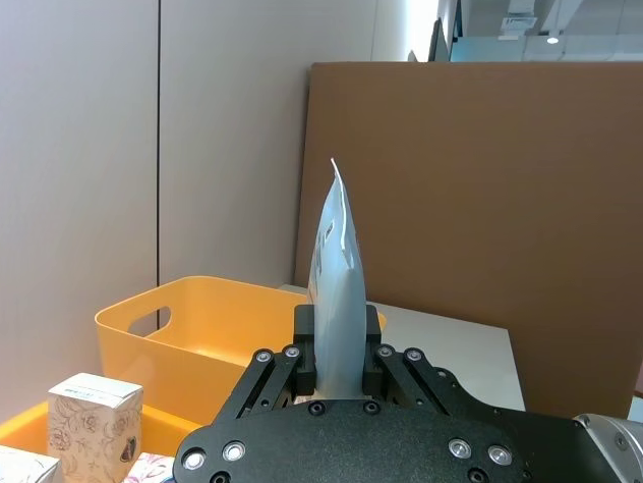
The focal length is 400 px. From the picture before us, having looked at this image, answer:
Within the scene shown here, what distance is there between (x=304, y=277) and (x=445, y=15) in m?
2.339

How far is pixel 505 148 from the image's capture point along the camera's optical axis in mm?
769

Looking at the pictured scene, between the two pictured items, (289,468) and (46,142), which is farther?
(46,142)

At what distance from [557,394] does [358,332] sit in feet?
2.787

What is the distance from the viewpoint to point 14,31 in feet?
1.125

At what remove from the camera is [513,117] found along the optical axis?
75.5 cm

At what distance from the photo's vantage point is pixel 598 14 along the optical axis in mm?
3179

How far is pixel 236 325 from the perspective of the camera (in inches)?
23.19

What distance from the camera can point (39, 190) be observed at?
0.381 m

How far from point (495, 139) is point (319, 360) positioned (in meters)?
0.744

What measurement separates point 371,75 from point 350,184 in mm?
231

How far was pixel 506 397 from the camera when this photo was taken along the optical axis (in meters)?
0.597

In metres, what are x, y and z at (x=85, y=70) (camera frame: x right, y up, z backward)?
(-0.242, 0.175, -0.408)

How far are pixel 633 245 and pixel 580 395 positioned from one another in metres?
0.314

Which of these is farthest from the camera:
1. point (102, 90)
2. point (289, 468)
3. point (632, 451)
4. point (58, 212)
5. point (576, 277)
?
point (576, 277)

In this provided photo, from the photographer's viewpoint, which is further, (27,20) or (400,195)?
(400,195)

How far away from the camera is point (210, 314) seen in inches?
23.39

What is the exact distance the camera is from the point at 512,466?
100mm

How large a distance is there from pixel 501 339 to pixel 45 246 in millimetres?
757

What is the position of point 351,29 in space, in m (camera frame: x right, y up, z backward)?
(0.082, 0.581, -1.092)

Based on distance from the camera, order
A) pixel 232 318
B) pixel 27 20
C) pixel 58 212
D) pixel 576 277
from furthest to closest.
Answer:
pixel 576 277
pixel 232 318
pixel 58 212
pixel 27 20

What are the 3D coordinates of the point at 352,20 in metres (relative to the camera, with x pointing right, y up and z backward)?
(0.085, 0.603, -1.091)

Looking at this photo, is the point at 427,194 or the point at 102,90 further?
the point at 427,194
